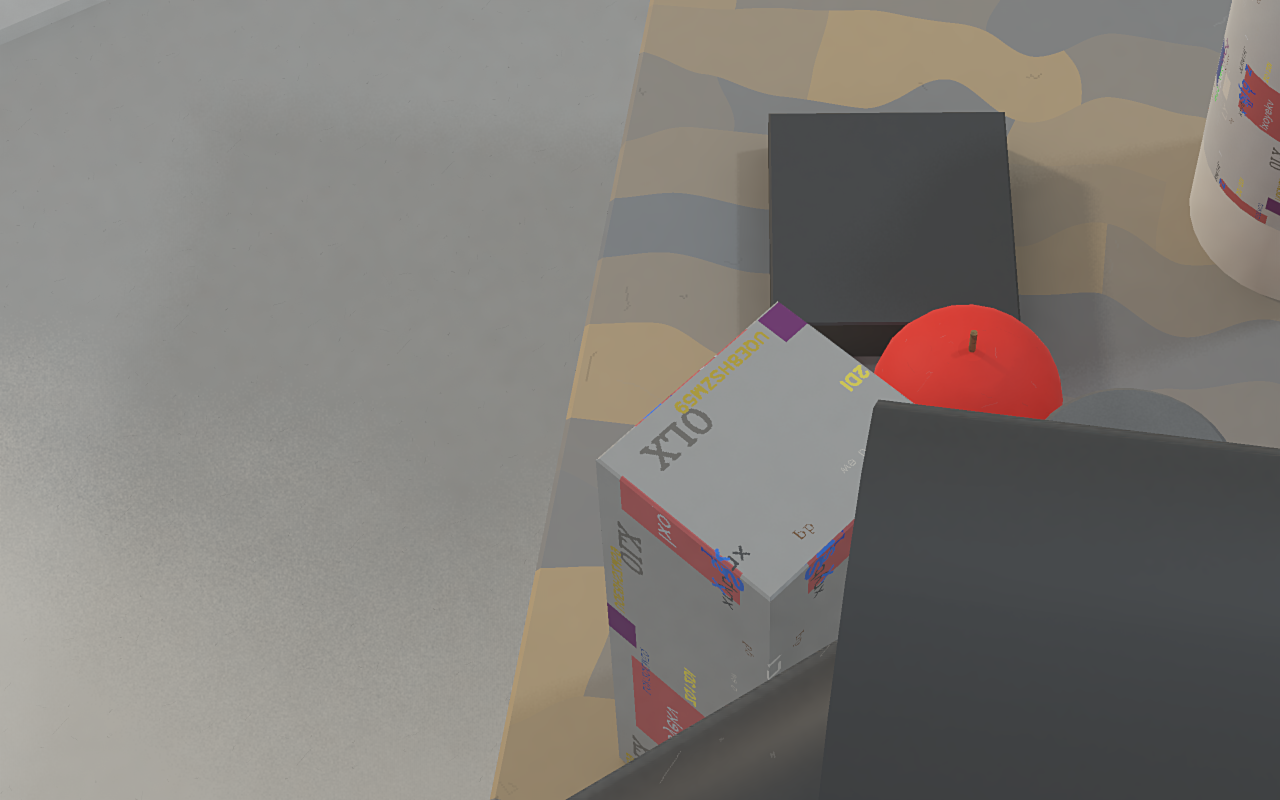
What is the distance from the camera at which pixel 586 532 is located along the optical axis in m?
1.005

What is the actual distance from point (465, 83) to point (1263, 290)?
1.094 metres

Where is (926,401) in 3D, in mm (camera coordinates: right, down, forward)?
(99, 1, 965)

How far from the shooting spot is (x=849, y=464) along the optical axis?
0.792m

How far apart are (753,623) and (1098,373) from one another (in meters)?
0.294

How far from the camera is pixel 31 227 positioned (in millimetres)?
2002

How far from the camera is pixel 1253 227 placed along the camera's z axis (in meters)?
1.029

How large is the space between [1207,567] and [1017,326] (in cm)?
56.8

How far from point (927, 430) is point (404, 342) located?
4.958 ft

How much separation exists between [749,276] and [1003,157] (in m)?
0.107

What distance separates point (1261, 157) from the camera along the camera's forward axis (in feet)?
3.276

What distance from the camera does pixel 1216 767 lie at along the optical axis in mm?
407

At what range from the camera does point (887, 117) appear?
3.542 feet

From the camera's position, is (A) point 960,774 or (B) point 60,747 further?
(B) point 60,747

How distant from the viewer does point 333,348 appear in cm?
193.5

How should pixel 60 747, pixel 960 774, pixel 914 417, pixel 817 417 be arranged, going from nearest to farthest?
1. pixel 960 774
2. pixel 914 417
3. pixel 817 417
4. pixel 60 747

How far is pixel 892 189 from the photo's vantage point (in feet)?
3.477

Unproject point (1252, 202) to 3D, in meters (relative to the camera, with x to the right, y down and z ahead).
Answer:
(0.224, -0.072, 1.019)

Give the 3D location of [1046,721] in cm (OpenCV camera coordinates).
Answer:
(6.0, 4.7, 41.1)

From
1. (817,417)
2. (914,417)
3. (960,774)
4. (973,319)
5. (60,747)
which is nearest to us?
(960,774)

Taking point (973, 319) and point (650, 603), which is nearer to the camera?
point (650, 603)

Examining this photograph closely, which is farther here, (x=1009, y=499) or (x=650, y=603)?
(x=650, y=603)

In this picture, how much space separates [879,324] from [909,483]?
60.3cm
